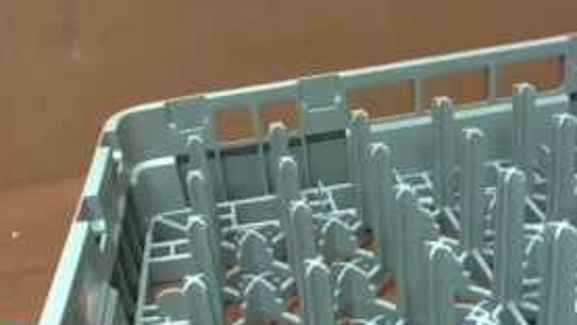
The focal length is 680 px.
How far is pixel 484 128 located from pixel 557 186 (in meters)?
0.081

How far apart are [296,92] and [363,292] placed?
0.155m

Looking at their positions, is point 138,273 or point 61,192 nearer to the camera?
point 138,273

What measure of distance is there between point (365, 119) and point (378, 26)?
0.162 meters

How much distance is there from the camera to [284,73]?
59.8cm

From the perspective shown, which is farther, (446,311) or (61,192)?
(61,192)

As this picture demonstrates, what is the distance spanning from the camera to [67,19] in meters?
0.562

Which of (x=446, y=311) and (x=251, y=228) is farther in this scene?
(x=251, y=228)

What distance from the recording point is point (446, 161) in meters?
0.475

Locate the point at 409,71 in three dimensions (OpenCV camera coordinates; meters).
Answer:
(0.081, -0.062, 0.480)

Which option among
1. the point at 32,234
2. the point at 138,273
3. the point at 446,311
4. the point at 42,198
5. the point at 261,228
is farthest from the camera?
the point at 42,198

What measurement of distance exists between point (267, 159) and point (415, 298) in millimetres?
167

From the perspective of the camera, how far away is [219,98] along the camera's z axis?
471 millimetres

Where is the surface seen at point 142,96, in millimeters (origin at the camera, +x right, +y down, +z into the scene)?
(-132, -59, 597)

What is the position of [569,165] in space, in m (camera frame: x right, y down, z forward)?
(0.159, 0.002, 0.409)

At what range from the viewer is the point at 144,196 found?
47.9cm

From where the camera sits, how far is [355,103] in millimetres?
505

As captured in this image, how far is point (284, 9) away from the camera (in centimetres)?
57.3

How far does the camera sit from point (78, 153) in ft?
2.021

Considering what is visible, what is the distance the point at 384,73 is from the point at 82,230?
0.247 meters

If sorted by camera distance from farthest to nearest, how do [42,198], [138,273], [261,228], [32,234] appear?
[42,198], [32,234], [261,228], [138,273]

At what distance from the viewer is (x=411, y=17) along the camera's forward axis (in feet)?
1.917

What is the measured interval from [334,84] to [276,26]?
0.413 ft
